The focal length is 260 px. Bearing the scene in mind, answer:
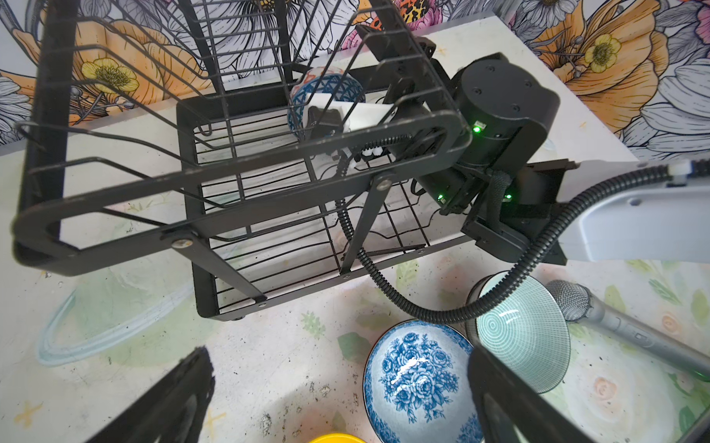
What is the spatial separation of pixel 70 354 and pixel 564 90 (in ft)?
2.922

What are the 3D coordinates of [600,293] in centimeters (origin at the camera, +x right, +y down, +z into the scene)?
(35.3, 9.7, 40.0)

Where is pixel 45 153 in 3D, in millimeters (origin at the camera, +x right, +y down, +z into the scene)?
(-135, -28, 106)

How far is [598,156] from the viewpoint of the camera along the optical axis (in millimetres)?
499

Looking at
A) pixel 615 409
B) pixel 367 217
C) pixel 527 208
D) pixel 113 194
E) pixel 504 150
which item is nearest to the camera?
pixel 113 194

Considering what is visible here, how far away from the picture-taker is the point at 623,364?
36.7 cm

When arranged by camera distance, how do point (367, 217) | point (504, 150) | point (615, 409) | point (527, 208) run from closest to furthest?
point (367, 217)
point (504, 150)
point (527, 208)
point (615, 409)

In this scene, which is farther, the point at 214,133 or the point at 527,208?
the point at 214,133

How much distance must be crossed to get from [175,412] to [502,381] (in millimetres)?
95

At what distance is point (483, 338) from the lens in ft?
1.060

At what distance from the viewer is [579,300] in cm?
34.0

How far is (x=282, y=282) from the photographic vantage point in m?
0.338

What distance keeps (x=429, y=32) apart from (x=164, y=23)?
1.709ft

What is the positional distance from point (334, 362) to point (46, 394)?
1.012ft

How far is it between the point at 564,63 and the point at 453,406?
2.353 feet

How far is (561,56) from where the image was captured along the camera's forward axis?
2.006 feet

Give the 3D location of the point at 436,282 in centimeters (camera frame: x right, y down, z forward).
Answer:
(11.1, 7.8, 37.1)

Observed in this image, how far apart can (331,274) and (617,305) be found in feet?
1.346

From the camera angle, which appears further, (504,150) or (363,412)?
(363,412)

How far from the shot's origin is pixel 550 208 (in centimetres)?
20.4

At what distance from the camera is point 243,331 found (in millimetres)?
314

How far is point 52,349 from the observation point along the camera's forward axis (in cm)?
27.9

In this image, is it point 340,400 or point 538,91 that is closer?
point 538,91
